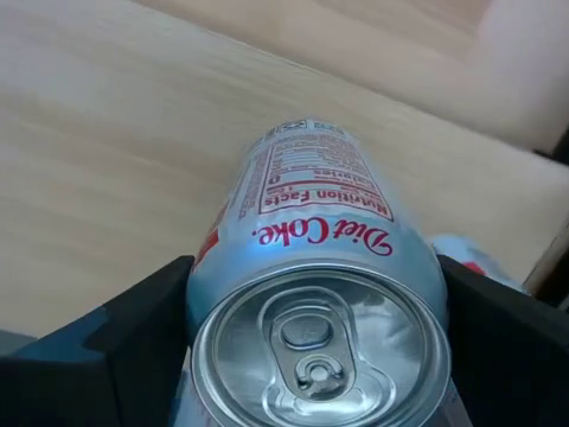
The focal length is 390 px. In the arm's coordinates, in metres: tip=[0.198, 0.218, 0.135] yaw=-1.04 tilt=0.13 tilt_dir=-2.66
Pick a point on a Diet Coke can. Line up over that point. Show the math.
Diet Coke can: at (313, 301)
Spot straight below the gripper: (317, 279)
Gap right in the picture: about -0.003 m
Gap up in the picture: about 0.011 m, after correcting for the viewing angle (in raw pixels, the point is below the landing spot)
Picture right, in the arm's axes = (cos(yaw), sin(yaw)) = (cos(-1.04), sin(-1.04)) = (0.506, -0.862)
Picture up, in the arm's axes = (-sin(yaw), cos(yaw)) = (0.862, 0.506)
Move = gap right * picture right + gap up * picture up = -0.003 * (0.506, -0.862) + 0.011 * (0.862, 0.506) = (0.008, 0.008) m
Target = tip + move = (0.198, 0.218) + (0.008, 0.008) = (0.206, 0.226) m
Distance to move = sqrt(0.008^2 + 0.008^2) = 0.011 m
Lined up to begin with (within 0.02 m)? 0.011 < 0.02, so yes
